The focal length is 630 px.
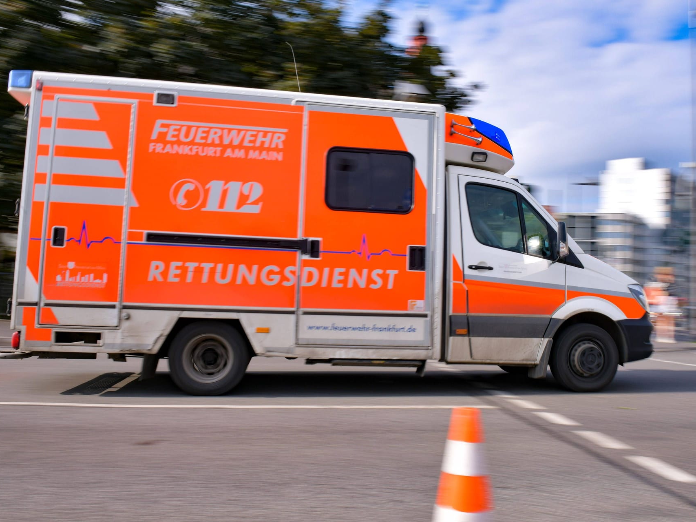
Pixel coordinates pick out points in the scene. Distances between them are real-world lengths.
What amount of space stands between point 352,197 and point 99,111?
270 centimetres

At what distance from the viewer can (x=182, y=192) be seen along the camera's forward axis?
642cm

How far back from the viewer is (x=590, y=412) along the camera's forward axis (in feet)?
21.0

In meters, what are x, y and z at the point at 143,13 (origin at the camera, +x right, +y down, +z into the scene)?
(-4.32, -5.24, 13.34)

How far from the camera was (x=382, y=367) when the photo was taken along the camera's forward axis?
29.7ft

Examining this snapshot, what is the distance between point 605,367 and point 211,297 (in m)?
4.62

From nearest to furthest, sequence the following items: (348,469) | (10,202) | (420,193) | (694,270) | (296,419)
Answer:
1. (348,469)
2. (296,419)
3. (420,193)
4. (10,202)
5. (694,270)

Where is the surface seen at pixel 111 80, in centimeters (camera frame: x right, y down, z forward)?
(-241, -184, 641)

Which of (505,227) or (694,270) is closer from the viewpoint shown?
(505,227)

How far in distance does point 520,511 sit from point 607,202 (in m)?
78.0

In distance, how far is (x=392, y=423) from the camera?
574 centimetres

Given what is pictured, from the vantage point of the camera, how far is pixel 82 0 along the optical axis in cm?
1320

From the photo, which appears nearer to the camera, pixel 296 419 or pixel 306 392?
pixel 296 419

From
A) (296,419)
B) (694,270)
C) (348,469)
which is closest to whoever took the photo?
(348,469)

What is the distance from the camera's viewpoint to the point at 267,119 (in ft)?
21.6

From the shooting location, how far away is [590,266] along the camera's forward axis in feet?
24.2

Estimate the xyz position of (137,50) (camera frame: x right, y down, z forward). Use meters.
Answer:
(-4.33, -4.33, 12.97)

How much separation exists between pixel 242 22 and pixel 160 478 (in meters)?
11.7

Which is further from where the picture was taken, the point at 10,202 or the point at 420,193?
the point at 10,202

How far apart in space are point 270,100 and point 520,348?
3857 mm

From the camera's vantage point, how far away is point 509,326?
702 centimetres

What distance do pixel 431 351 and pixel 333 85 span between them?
28.4ft

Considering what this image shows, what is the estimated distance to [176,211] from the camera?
21.0 feet
